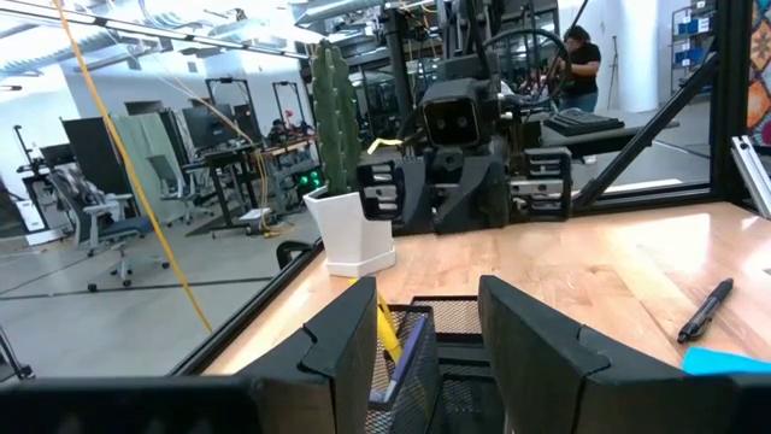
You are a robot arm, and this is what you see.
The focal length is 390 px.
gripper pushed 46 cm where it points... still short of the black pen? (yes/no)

No.

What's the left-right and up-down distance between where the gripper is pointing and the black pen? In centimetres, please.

Right 27.3 cm / down 15.9 cm.

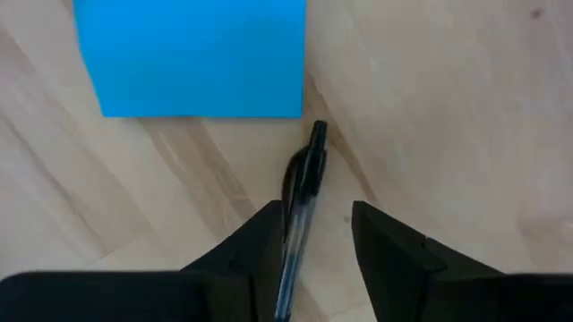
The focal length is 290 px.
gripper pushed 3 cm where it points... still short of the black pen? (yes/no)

No.

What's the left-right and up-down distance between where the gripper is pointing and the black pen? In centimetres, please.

Left 0.3 cm / up 1.2 cm.

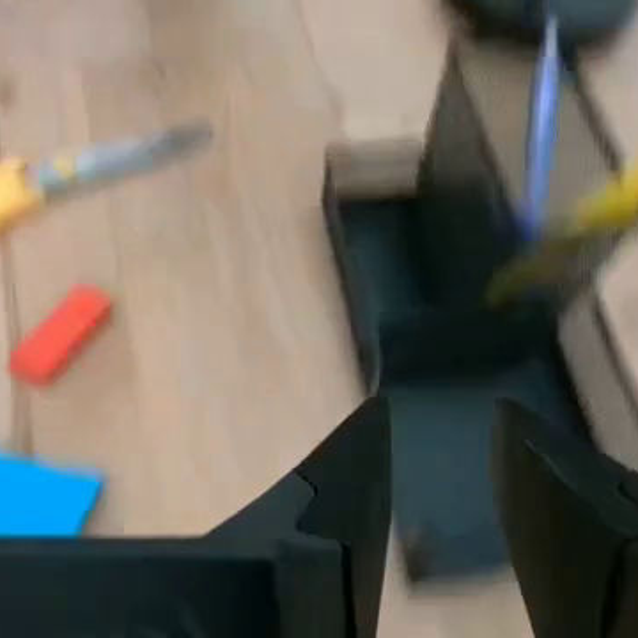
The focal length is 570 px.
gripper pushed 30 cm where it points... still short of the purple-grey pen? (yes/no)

No.

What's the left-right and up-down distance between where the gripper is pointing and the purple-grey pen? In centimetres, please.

Right 6.3 cm / up 7.0 cm.

